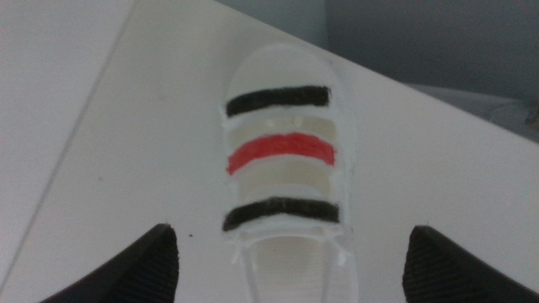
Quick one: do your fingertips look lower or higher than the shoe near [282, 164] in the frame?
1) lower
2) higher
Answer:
1) lower
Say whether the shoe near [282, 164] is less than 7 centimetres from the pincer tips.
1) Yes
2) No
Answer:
1) Yes
